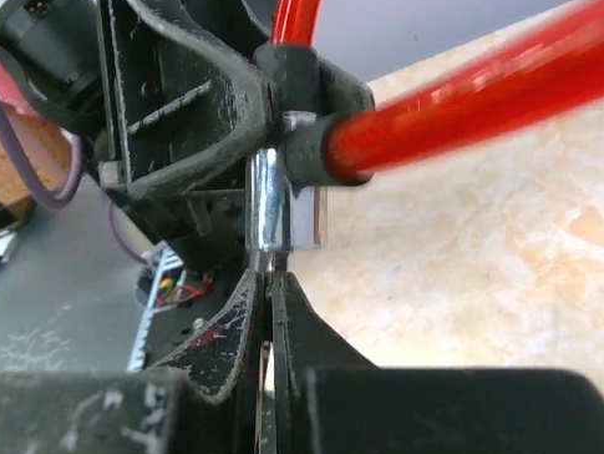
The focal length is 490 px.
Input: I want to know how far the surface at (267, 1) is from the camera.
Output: 19.8 centimeters from the camera.
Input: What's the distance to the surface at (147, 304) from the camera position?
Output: Its depth is about 50.0 centimeters.
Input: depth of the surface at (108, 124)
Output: I'd say 19.6 centimeters.
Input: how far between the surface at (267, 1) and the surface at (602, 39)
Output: About 16.5 centimeters apart.
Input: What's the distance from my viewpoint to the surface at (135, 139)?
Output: The camera is 17.7 centimeters from the surface at (135, 139).
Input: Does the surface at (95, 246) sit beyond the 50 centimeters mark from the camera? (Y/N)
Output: Y
